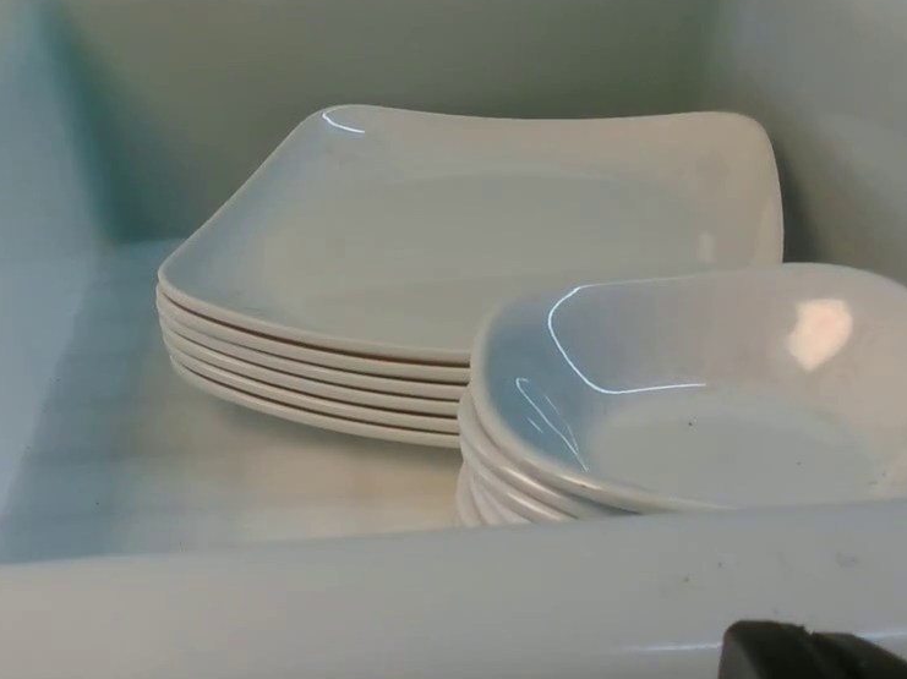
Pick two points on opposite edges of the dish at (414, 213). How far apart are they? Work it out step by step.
Physical size ≈ 23.8 cm
Edge pixels: (197, 231), (781, 243)
Apparent size = √((781 − 197)² + (243 − 231)²) = 584 px
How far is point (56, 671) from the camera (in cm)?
13.8
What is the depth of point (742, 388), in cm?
30.2
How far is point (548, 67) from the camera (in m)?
0.576
